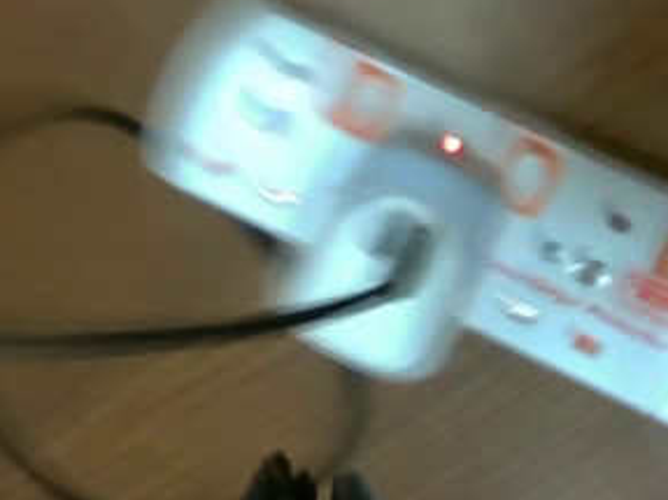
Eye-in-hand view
Query: I want the one farther from the camera, the spot at pixel column 275, row 268 or the spot at pixel column 599, row 43.
Result: It's the spot at pixel column 275, row 268.
Query: the depth at the spot at pixel column 219, row 422? I need it in millimeters.
Result: It's roughly 316 millimeters from the lens.
Query: How far away does the spot at pixel column 415, row 191 sit from the point where this was shot? I need it in millimeters.
Result: Roughly 204 millimeters from the viewpoint.
Query: Can you tell how far the spot at pixel column 324, row 440 is from the camera? I need it in millimeters.
Result: Around 307 millimeters.
Query: farther from camera: the spot at pixel column 513, row 270 than the spot at pixel column 103, row 287?
Result: No.
Query: Compute the norm of the vector from the spot at pixel column 324, row 440 to the spot at pixel column 103, row 287. I need it in millimeters.
Result: Close to 109 millimeters.
Query: How far would I have to move to get from the spot at pixel column 275, row 268 to the spot at pixel column 513, row 270 in a straight line? I need it in millimeters.
Result: That's roughly 92 millimeters.
